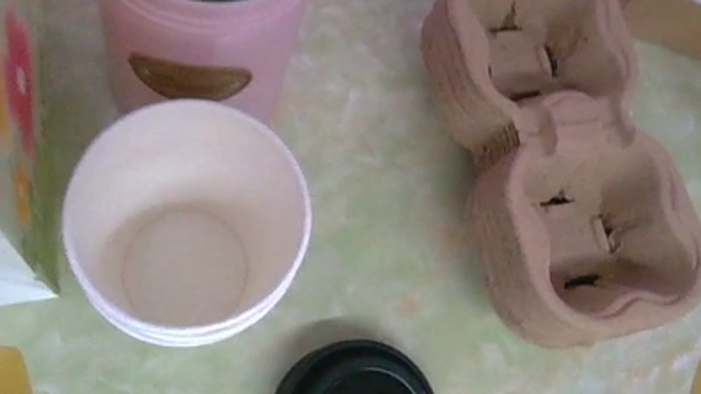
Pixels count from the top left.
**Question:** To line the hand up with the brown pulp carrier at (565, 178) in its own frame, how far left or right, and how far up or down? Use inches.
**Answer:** right: 4.3 and down: 5.4

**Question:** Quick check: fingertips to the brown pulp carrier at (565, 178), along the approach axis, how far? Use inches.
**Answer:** 9.8

